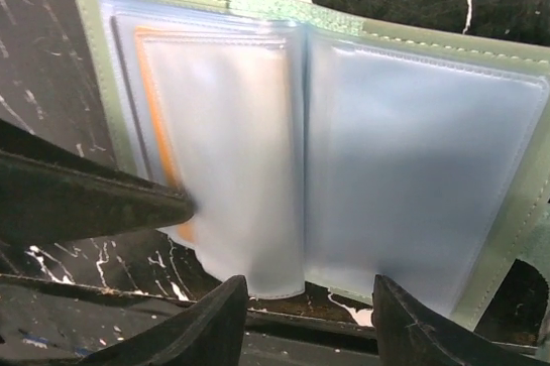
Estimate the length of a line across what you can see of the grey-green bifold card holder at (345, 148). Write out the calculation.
True size ≈ 15.8 cm
Edges: (107, 117), (548, 198)
Apparent size = √((548 - 107)² + (198 - 117)²) = 448 px
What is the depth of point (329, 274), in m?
0.161
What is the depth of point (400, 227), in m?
0.132
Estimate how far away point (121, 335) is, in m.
0.287
